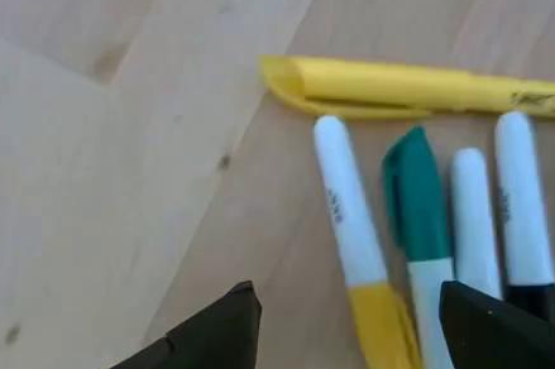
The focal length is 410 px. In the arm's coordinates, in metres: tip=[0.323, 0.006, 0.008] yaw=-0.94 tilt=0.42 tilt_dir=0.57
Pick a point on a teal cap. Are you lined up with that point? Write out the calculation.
Teal cap: pixel (414, 196)
Going straight down, the gripper lands at: (342, 293)
Error right in the picture ≈ 0.020 m
Error up in the picture ≈ 0.027 m
Picture right, in the arm's axes = (cos(yaw), sin(yaw)) = (cos(-0.94), sin(-0.94)) = (0.590, -0.808)
Picture up, in the arm's axes = (-sin(yaw), cos(yaw)) = (0.808, 0.590)
Move = error right · picture right + error up · picture up = 0.020 · (0.590, -0.808) + 0.027 · (0.808, 0.590) = (0.034, 0.000) m
New position = tip + move = (0.323, 0.006) + (0.034, 0.000) = (0.357, 0.006) m
Length of the move = √(0.034² + 0.000²) = 0.034 m
Lined up (within 0.02 m)? 0.034 ≥ 0.02, so no
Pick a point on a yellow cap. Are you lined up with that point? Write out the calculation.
Yellow cap: pixel (384, 335)
Going straight down, the gripper lands at: (342, 293)
Error right in the picture ≈ 0.011 m
Error up in the picture ≈ -0.012 m
Picture right, in the arm's axes = (cos(yaw), sin(yaw)) = (cos(-0.94), sin(-0.94)) = (0.590, -0.808)
Picture up, in the arm's axes = (-sin(yaw), cos(yaw)) = (0.808, 0.590)
Move = error right · picture right + error up · picture up = 0.011 · (0.590, -0.808) + (-0.012) · (0.808, 0.590) = (-0.003, -0.016) m
New position = tip + move = (0.323, 0.006) + (-0.003, -0.016) = (0.320, -0.010) m
Length of the move = √((-0.003)² + (-0.016)²) = 0.016 m
Lined up (within 0.02 m)? 0.016 < 0.02, so yes
